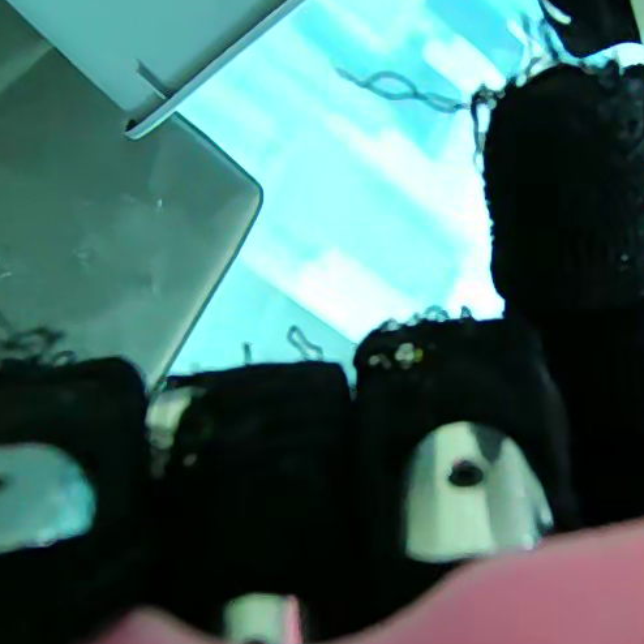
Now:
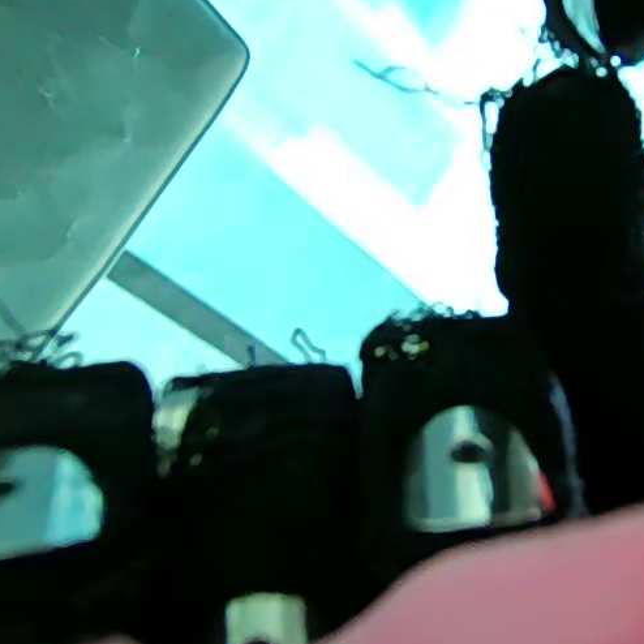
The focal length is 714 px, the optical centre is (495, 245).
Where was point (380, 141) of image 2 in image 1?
[392, 258]
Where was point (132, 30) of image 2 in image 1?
[153, 185]
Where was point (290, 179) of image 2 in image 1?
[310, 305]
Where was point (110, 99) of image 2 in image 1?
[136, 252]
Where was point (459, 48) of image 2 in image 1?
[455, 159]
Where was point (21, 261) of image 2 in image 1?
hidden
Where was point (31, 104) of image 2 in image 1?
[65, 266]
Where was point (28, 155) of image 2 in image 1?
[63, 315]
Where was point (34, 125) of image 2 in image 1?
[68, 286]
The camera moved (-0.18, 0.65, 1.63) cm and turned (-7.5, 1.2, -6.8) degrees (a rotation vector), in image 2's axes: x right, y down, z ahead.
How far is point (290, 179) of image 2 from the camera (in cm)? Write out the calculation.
Same point in image 1: (310, 305)
Lens distortion: small
Corrected for the turn = (310, 305) rotated by (7.5, -1.2, 6.8) degrees = (294, 188)
Shift in y = 188 − 179 = 9 px, too small to triangulate
Depth ≈ 51.9 cm
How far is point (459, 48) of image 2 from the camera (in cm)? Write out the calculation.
Same point in image 1: (455, 159)
Lens distortion: small
Corrected for the turn = (455, 159) rotated by (7.5, -1.2, 6.8) degrees = (455, 57)
Shift in y = 57 − 48 = 9 px, too small to triangulate
Depth ≈ 64.5 cm
